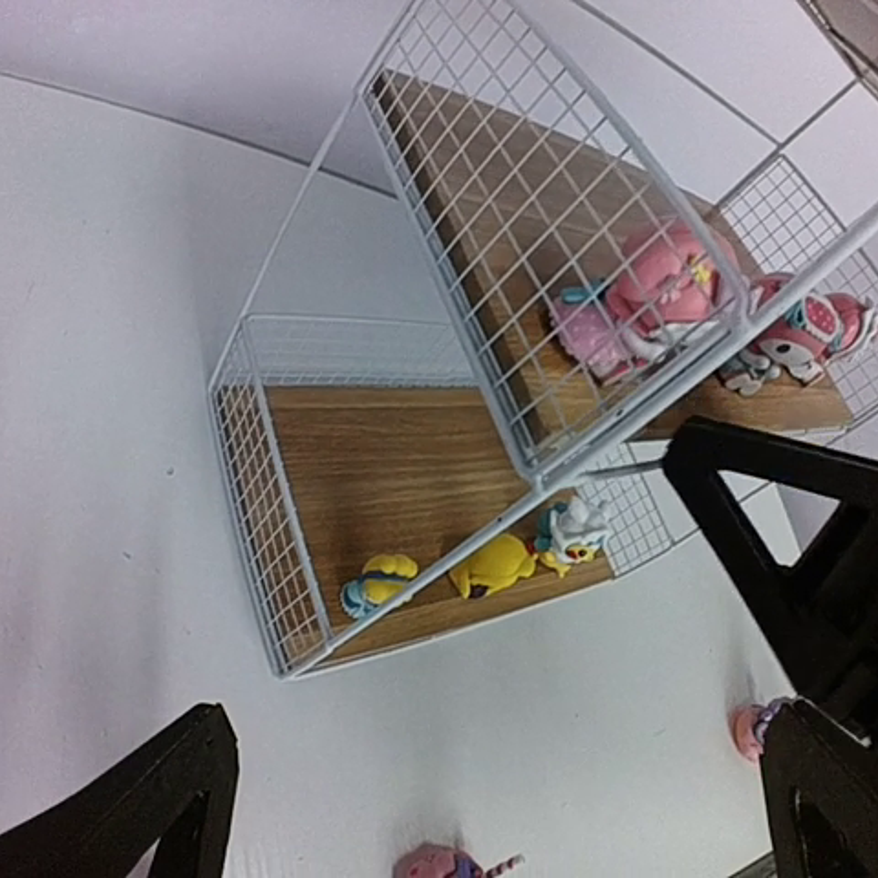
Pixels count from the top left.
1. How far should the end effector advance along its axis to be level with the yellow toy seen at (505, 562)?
250 mm
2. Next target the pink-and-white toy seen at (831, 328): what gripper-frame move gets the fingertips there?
135 mm to the right, 27 mm up and 164 mm forward
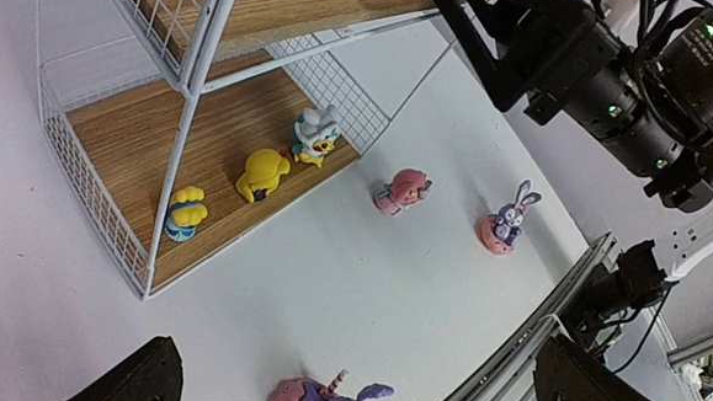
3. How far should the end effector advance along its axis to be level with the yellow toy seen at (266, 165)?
257 mm
